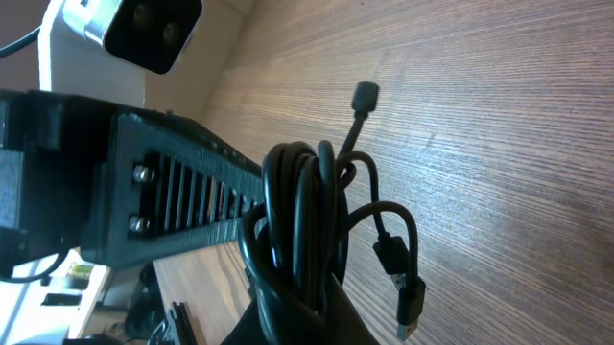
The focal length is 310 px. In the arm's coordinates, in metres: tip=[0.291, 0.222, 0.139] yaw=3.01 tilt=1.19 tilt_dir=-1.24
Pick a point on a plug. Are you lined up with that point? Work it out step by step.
Plug: pixel (413, 292)
Spot straight below the gripper: (495, 321)
Error right in the picture ≈ -0.004 m
Error up in the picture ≈ 0.007 m
Picture right, in the arm's axes = (cos(yaw), sin(yaw)) = (cos(3.01), sin(3.01)) = (-0.991, 0.131)
Picture up, in the arm's axes = (-sin(yaw), cos(yaw)) = (-0.131, -0.991)
Move = error right × picture right + error up × picture up = -0.004 × (-0.991, 0.131) + 0.007 × (-0.131, -0.991) = (0.003, -0.007) m
Goal = tip + move = (0.291, 0.222) + (0.003, -0.007) = (0.294, 0.215) m
Distance to move = √(0.003² + (-0.007)²) = 0.008 m
Lined up (within 0.02 m)? 0.008 < 0.02, so yes
